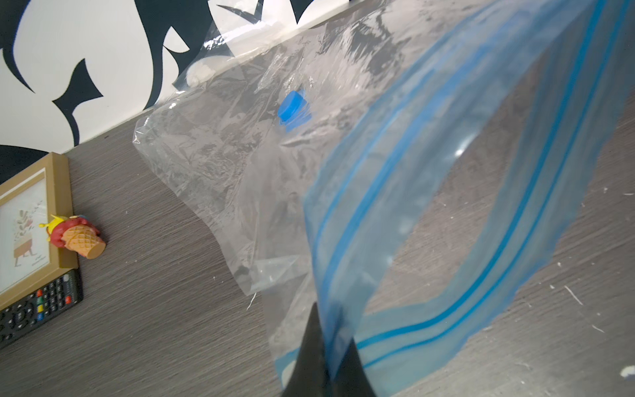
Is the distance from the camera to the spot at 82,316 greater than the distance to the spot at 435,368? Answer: Yep
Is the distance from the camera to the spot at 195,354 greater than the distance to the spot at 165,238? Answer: Nope
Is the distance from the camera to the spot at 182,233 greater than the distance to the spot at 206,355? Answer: Yep
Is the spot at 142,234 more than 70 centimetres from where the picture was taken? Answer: Nope
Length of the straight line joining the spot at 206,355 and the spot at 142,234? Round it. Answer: 18 centimetres
